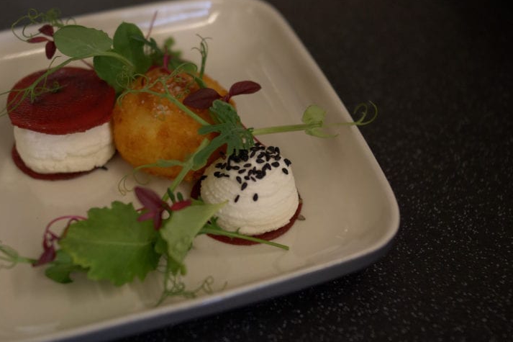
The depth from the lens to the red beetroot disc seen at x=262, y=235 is 38.3cm.
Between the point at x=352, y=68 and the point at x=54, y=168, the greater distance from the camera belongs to the point at x=352, y=68.
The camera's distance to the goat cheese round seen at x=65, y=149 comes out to 40.6cm.
